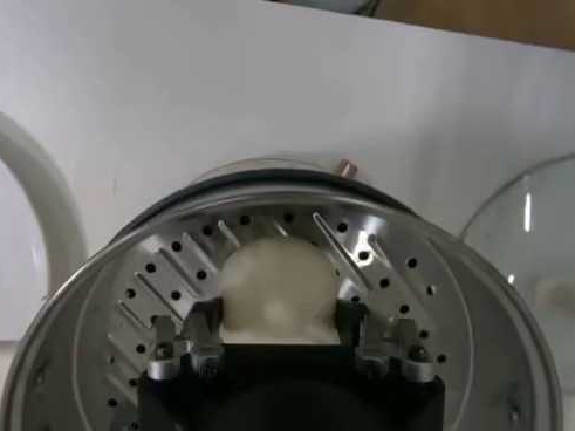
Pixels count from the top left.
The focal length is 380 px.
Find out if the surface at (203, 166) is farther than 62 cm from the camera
No.
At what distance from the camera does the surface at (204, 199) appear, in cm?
~19.3 cm.
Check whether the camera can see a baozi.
Yes.
